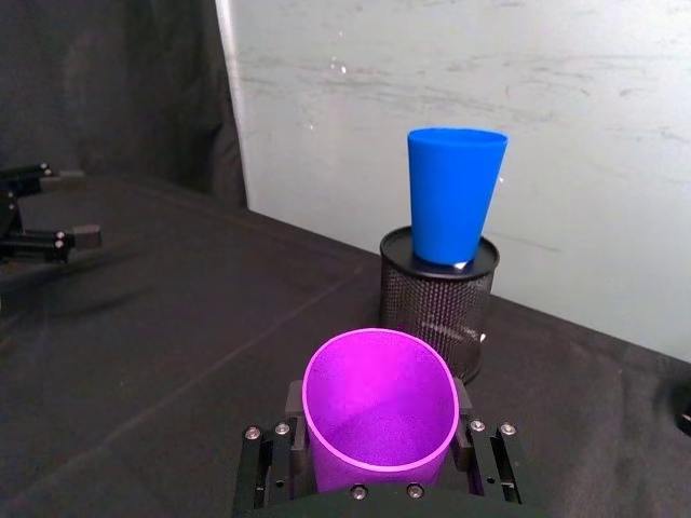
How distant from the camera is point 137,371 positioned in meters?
0.325

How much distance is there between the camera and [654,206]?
1.782 ft

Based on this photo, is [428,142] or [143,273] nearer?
[428,142]

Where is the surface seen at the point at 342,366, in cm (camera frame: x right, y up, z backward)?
(-0.1, -4.2, -16.6)

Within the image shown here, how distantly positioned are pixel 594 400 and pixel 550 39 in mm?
470

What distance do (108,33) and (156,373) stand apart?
697 mm

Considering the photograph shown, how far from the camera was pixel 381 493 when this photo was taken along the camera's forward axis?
0.102m

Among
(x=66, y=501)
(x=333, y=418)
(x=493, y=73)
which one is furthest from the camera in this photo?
(x=493, y=73)

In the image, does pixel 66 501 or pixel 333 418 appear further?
pixel 66 501

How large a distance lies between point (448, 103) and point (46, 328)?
1.995 ft

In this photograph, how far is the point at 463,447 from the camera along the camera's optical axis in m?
0.140

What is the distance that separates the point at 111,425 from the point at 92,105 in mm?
687

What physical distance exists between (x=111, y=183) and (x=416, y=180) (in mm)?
662

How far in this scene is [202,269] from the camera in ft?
1.561

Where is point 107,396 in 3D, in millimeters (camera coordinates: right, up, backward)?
(-170, -98, -302)

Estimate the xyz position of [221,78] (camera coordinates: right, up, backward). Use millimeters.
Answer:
(-271, 401, -933)

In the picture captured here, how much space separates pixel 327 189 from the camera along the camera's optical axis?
3.005 feet

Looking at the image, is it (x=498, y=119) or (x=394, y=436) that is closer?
(x=394, y=436)

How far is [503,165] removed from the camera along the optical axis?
652 millimetres

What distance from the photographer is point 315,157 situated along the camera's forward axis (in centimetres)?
90.6

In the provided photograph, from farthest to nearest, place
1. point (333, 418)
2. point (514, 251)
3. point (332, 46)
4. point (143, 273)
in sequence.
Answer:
point (332, 46), point (514, 251), point (143, 273), point (333, 418)

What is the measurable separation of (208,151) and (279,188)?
17.8 cm

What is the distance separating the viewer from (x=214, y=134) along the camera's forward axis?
955mm
